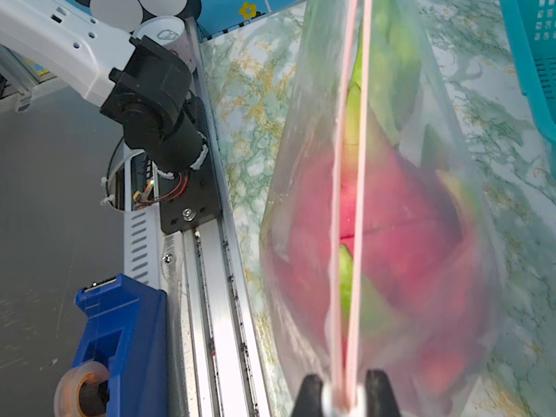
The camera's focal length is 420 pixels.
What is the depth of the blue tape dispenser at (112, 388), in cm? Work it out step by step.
Actual span ≈ 8.8 cm
Edges: (57, 383), (168, 394)
Span in pixels = √((168 - 57)² + (394 - 383)²) = 112 px
Distance = focal length · actual span / span in pixels = 420 · 8.8 / 112 = 33.0 cm
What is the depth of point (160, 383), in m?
0.363
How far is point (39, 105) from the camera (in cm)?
65.1
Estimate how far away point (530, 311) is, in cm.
35.7
